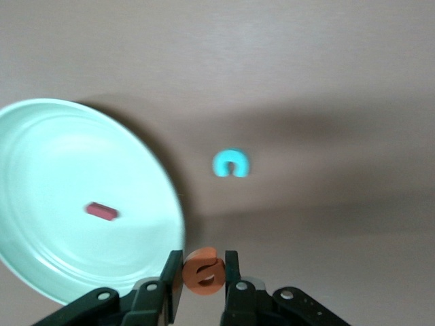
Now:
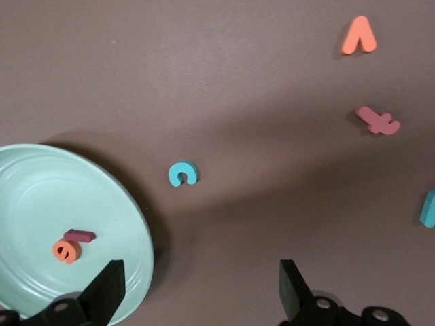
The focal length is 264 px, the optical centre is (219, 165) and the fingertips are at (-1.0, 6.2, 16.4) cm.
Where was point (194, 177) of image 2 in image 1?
[243, 169]
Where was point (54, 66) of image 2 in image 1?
[105, 14]
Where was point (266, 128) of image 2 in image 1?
[341, 127]
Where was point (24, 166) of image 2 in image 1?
[55, 125]
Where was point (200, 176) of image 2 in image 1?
[252, 170]
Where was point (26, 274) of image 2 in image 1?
[39, 241]
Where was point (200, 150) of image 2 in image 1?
[257, 140]
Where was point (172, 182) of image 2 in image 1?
[217, 171]
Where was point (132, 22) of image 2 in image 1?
out of view
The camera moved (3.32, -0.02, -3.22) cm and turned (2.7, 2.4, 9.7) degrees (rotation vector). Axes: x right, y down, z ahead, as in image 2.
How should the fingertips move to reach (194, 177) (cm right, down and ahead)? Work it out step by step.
Same point in image 1: (243, 169)
Lens distortion: small
Without the rotation = (243, 169) rotated by (-2.7, -2.4, -9.7) degrees = (233, 178)
Parallax in x = 233 - 194 = 39 px
Pixels from centre = 233 - 219 = 14 px
Depth = (focal length × move right - pixels from centre × move ahead) / parallax = (264 × 3.32 - 14 × (-3.22)) / 39 = (876.48 - (-45.08)) / 39 = 921.56 / 39 = 23.6 cm
Right of the camera = (x - centre x) × depth / focal length = (194 - 219) × 23.6 / 264 = -2.2 cm
Down from the camera = (y - centre y) × depth / focal length = (177 - 165) × 23.6 / 264 = 1.1 cm
Offset = (right, down, depth) - fingertips = (-2.2, 1.1, 23.6) - (-1.0, 6.2, 16.4) = (-1.2, -5.1, 7.2) cm
Between the fingers? no
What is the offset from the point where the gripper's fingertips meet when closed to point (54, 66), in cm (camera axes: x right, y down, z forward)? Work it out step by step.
Same point in image 1: (105, 14)
Lens distortion: small
Without the rotation = (105, 14) rotated by (-2.7, -2.4, -9.7) degrees = (72, 49)
Parallax in x = 72 - 54 = 18 px
Pixels from centre = 72 - 219 = -147 px
Depth = (focal length × move right - pixels from centre × move ahead) / parallax = (264 × 3.32 - (-147) × (-3.22)) / 18 = (876.48 - 473.34) / 18 = 403.14 / 18 = 22.4 cm
Right of the camera ≈ -14.2 cm
Down from the camera ≈ -8.5 cm
Offset = (right, down, depth) - fingertips = (-14.2, -8.5, 22.4) - (-1.0, 6.2, 16.4) = (-13.2, -14.7, 6.0) cm
Between the fingers? no
